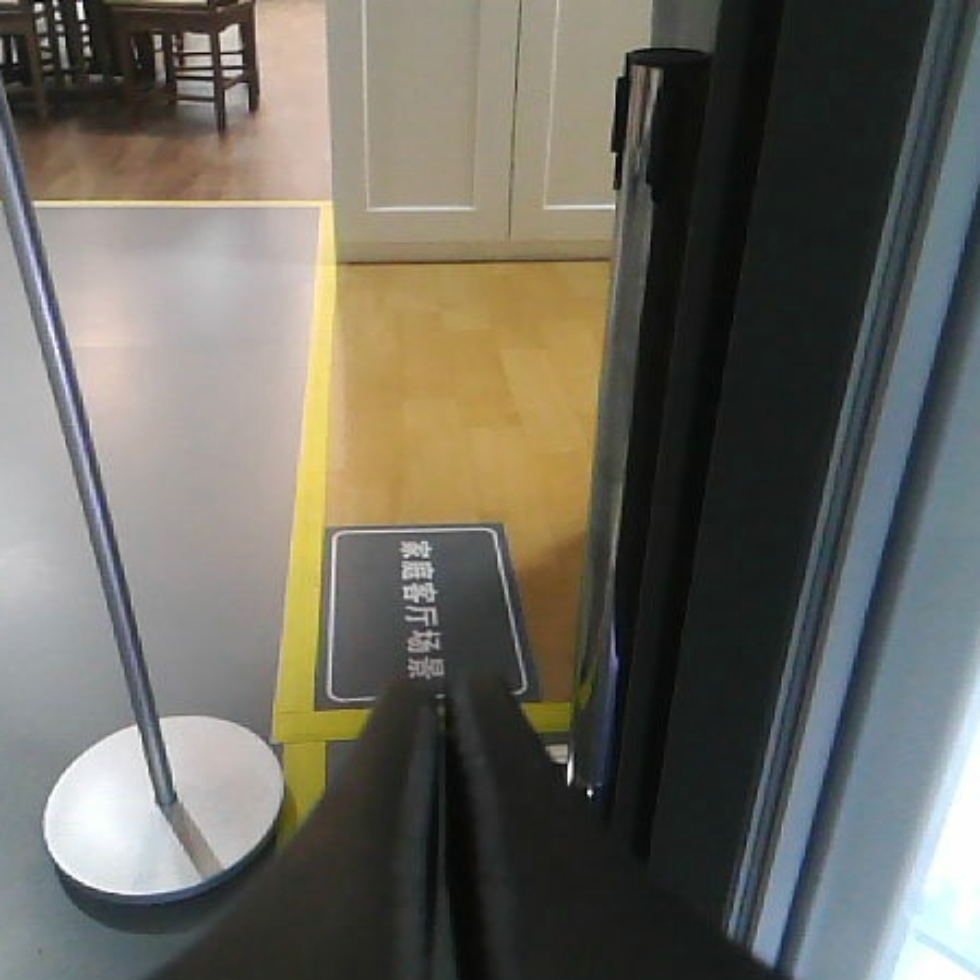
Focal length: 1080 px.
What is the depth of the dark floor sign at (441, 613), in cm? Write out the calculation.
Real size ≈ 30.4 cm
Edge pixels: (324, 618), (520, 610)
Size in pixels = √((520 - 324)² + (618 - 610)²) = 196 px
Distance = focal length × real size / size in pixels = 1080 × 30.4 / 196 = 167.5 cm
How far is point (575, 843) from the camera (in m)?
0.083
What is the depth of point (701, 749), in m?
0.367
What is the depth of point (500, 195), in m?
3.053
